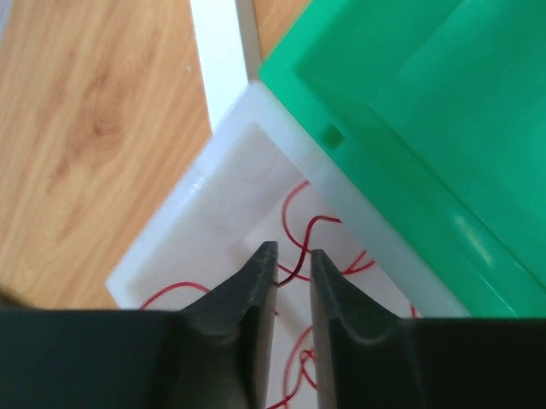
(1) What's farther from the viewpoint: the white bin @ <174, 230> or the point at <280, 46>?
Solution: The white bin @ <174, 230>, I'd say.
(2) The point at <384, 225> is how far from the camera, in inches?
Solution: 4 in or so.
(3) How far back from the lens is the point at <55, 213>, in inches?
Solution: Looks like 13 in.
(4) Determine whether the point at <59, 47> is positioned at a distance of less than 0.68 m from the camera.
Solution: Yes.
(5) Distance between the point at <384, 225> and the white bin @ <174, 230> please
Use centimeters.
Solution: 9 cm
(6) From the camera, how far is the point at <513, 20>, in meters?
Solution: 0.14 m from the camera.
